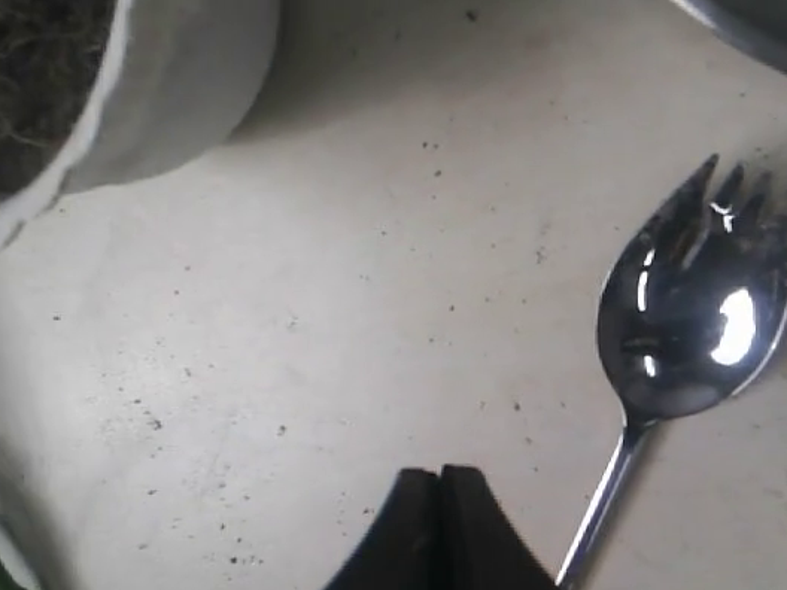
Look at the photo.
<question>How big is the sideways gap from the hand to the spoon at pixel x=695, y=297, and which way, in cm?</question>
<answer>About 5.5 cm right.</answer>
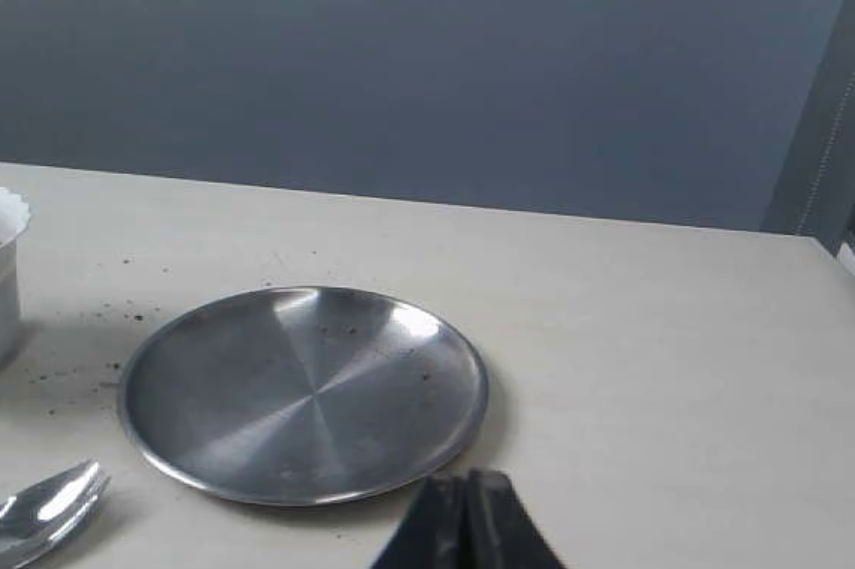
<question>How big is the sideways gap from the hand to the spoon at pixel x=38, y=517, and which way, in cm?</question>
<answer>About 18.0 cm left.</answer>
